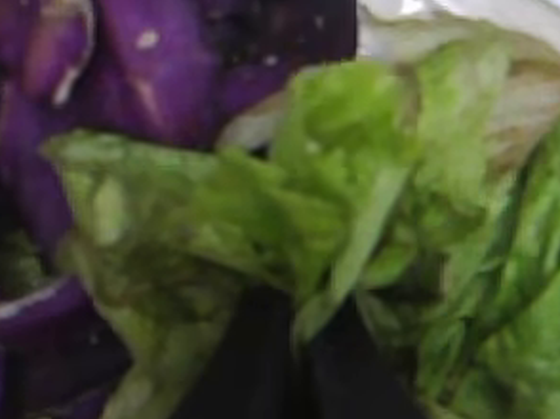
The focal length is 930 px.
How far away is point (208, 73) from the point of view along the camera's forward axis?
124mm

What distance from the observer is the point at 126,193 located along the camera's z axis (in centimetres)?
11.7

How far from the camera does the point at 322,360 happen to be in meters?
0.099

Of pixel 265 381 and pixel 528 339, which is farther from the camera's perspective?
pixel 528 339

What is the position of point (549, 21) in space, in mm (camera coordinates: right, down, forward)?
(39, -27, 132)

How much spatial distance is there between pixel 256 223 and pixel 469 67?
34 millimetres

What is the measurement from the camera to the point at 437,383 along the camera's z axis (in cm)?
12.4

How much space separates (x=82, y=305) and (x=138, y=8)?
4.3 cm

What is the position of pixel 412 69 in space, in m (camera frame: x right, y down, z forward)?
(0.018, -0.018, 0.121)

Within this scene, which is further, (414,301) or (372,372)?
(414,301)

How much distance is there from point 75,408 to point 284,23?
64 mm

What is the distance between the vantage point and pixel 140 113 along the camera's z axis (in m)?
0.123

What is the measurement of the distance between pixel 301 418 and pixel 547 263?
3.9cm

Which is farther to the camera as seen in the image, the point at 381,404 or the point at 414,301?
the point at 414,301

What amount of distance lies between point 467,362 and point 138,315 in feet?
0.142

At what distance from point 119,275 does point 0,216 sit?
0.025 m

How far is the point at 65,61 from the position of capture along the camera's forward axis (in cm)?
12.0

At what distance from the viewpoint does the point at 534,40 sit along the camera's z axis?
0.121 m

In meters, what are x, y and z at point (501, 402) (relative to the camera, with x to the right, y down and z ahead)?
(0.029, 0.025, 0.125)

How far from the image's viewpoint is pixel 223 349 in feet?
0.334

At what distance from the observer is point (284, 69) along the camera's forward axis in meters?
0.127
